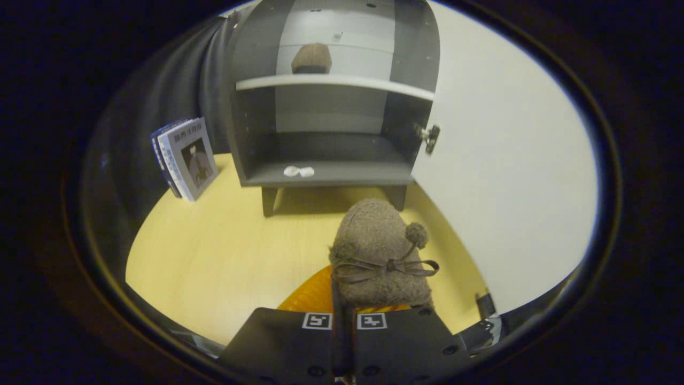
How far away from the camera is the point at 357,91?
1.407 feet

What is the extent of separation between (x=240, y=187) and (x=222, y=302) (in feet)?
1.207

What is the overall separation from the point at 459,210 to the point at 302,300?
0.241 meters

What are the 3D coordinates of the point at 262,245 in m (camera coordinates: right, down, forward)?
(-0.172, 0.108, 0.316)

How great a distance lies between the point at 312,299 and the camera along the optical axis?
0.292ft

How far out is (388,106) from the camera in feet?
1.490

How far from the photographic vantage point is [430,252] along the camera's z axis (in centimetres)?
34.3

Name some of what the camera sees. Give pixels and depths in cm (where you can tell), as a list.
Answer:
- table (214, 256): 27.0 cm
- small white scrap (295, 171): 31.9 cm
- brown fuzzy shoe (377, 240)
- grey shoe cabinet (331, 174): 32.3 cm

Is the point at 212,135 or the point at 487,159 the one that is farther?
the point at 212,135

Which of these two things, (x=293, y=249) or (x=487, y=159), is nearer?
(x=487, y=159)

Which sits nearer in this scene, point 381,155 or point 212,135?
point 381,155

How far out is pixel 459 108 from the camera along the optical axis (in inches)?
6.97

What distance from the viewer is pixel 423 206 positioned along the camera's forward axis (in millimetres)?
462

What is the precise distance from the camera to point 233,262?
10.76 inches

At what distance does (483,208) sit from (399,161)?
0.818ft

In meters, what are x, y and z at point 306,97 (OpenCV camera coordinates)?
(-0.118, -0.344, 0.421)

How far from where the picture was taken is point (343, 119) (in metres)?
0.501

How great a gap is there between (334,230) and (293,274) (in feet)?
0.457
